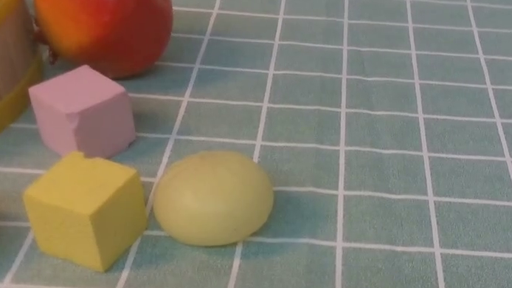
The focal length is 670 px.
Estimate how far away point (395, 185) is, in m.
0.368
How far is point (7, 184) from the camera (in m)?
0.347
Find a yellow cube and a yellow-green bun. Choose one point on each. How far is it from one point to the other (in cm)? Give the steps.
Yellow cube: at (83, 200), depth ~ 28.7 cm
Yellow-green bun: at (215, 195), depth ~ 30.1 cm
Gap across the image ~ 5.3 cm
Depth gap = 30.1 - 28.7 = 1.4 cm
Straight-line distance = sqrt(gap across the image**2 + depth gap**2) = sqrt(5.3**2 + 1.4**2) = 5.5 cm
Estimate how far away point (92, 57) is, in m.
0.395
